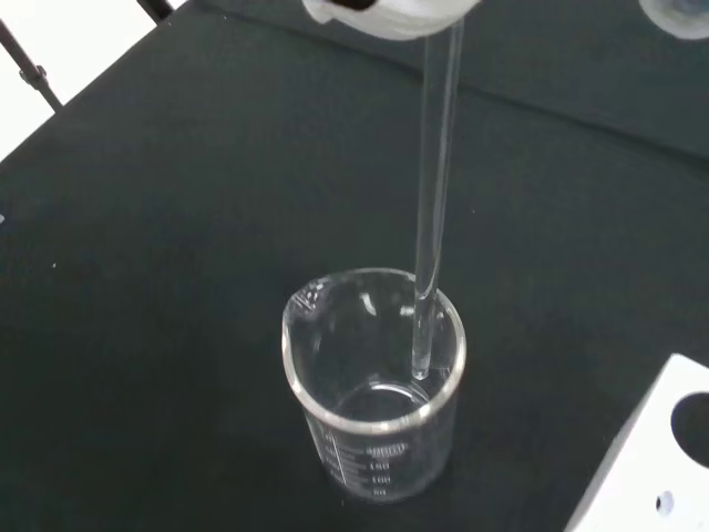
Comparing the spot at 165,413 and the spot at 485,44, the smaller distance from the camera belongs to the spot at 165,413.
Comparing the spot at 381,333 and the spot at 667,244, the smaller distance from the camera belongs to the spot at 381,333.
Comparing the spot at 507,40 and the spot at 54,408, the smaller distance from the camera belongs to the spot at 54,408.
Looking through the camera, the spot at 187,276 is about 0.389 meters away.
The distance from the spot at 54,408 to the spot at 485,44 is 0.370 meters.
